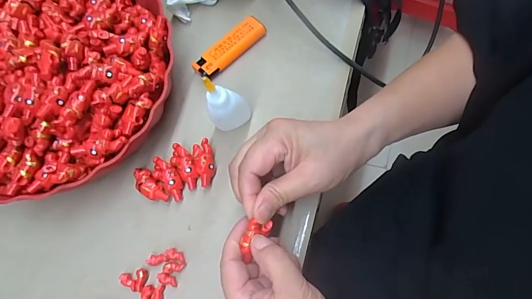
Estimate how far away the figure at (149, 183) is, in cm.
31.5
